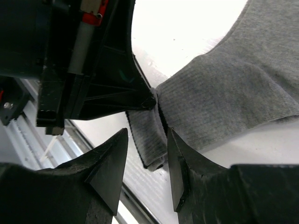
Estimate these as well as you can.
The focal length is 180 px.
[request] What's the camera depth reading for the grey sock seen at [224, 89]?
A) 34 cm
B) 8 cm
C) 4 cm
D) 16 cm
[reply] D
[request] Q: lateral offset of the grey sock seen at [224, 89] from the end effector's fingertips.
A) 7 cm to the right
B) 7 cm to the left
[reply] A
